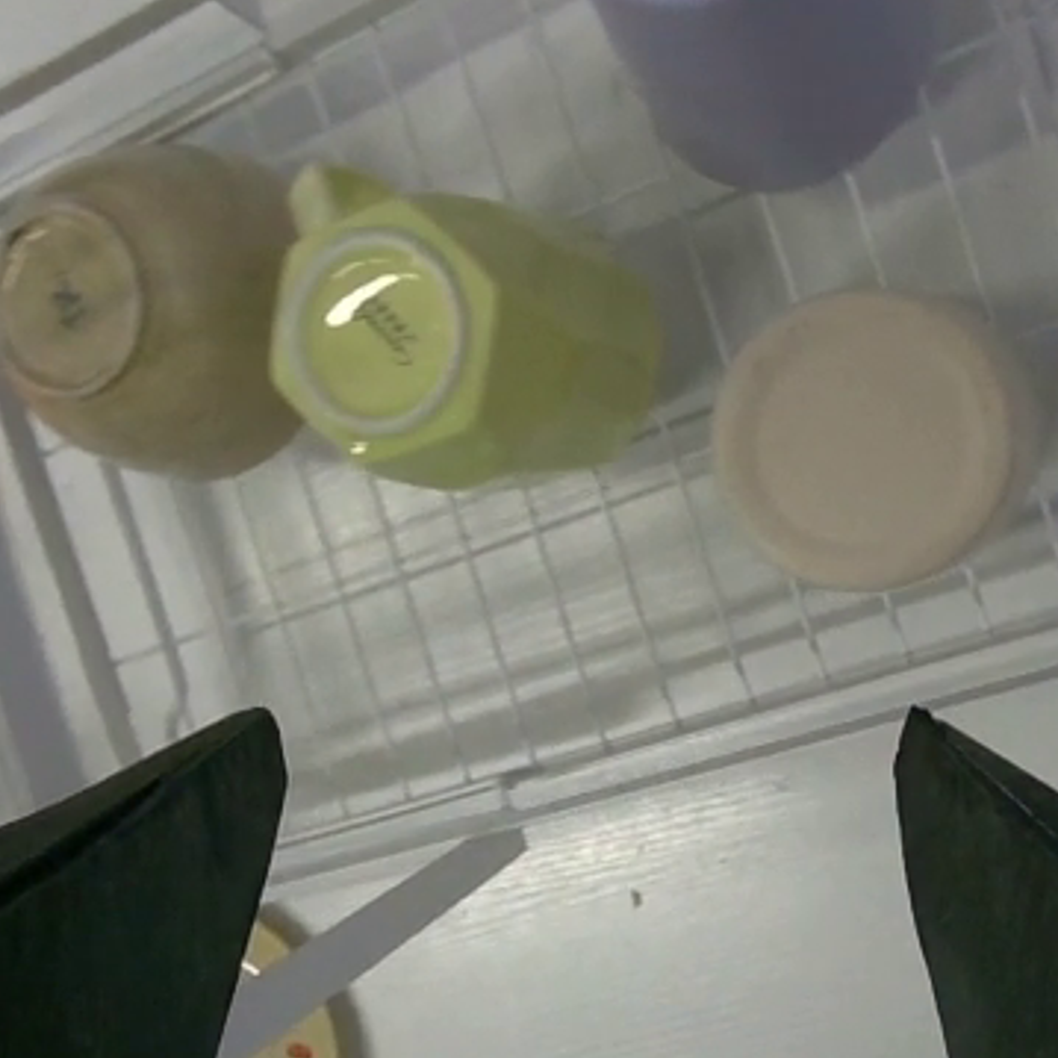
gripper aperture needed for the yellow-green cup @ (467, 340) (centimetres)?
About 7.1 centimetres

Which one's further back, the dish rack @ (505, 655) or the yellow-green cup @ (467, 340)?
The dish rack

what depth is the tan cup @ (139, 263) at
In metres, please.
About 0.347 metres

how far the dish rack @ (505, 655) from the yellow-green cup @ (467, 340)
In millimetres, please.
About 198 millimetres

